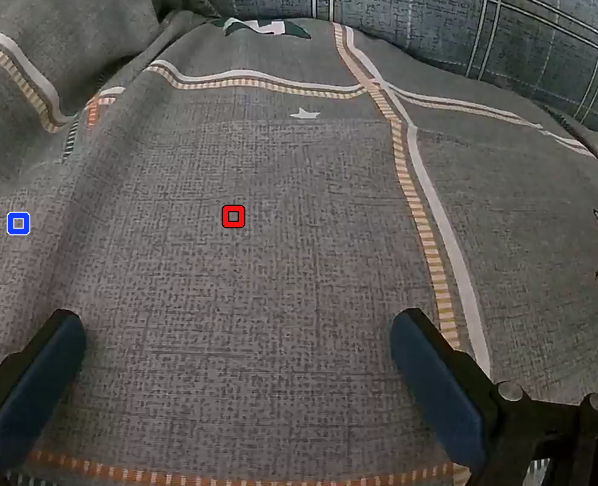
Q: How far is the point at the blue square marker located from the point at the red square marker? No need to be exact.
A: 8 centimetres
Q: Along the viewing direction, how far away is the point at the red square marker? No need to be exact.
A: 14 centimetres
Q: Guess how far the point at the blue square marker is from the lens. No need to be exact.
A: 11 centimetres
